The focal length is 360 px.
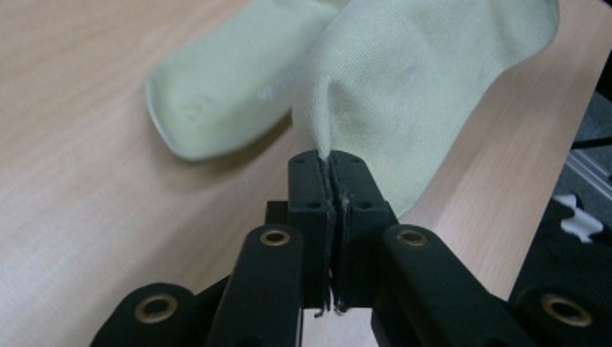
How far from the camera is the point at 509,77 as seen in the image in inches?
11.16

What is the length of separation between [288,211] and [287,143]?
0.13 metres

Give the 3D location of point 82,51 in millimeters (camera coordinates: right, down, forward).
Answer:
(-128, -70, 196)

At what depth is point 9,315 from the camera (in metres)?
0.14

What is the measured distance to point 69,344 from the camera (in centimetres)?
13.8

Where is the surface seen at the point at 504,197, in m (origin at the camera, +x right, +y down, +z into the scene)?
(0.125, 0.015, 0.229)

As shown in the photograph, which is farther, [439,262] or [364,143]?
[364,143]

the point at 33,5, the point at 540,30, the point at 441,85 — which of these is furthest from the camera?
the point at 33,5

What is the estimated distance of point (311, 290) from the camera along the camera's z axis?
82 mm

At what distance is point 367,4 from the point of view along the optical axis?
0.12 meters

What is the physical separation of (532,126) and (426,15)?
7.07 inches

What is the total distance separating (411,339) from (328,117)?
0.215 ft

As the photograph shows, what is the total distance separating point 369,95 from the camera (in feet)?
0.38

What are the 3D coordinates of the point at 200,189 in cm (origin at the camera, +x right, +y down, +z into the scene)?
(-5.4, 0.8, 18.0)

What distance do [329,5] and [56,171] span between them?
0.696 feet

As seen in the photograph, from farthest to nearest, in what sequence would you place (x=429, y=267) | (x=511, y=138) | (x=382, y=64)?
(x=511, y=138), (x=382, y=64), (x=429, y=267)

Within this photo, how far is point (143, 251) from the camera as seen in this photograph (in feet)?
0.53

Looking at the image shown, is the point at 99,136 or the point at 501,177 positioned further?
the point at 501,177

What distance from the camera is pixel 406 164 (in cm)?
12.8

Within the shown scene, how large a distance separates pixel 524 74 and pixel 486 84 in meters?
0.16

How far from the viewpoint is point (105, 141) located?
17.7cm
